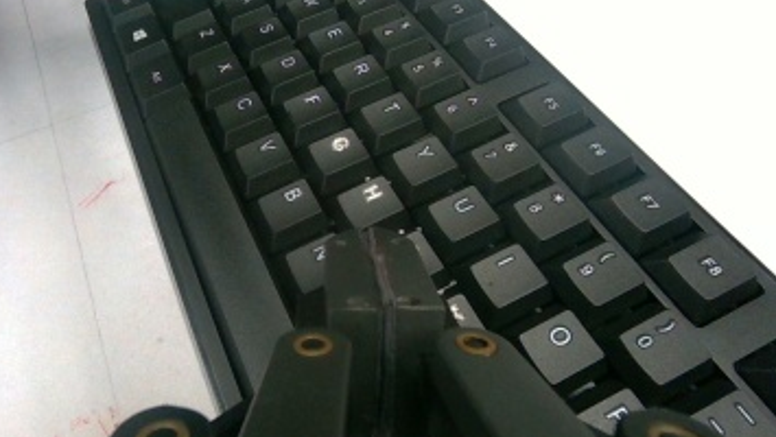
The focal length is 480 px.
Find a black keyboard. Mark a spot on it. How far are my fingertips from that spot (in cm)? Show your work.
Where the fingertips would meet: at (360, 269), depth ≈ 11.2 cm
Black keyboard: at (342, 105), depth ≈ 14.6 cm
Ahead = object depth - fingertip depth = 14.6 - 11.2 = 3.4 cm
Right of the fingertips ≈ -0.3 cm
Down from the fingertips ≈ -4.8 cm
Straight-line distance = √(ahead² + right² + down²) = √(3.4² + (-0.3)² + (-4.8)²) = 5.9 cm
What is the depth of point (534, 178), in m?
0.124
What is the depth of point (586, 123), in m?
0.132
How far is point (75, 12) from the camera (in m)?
0.204
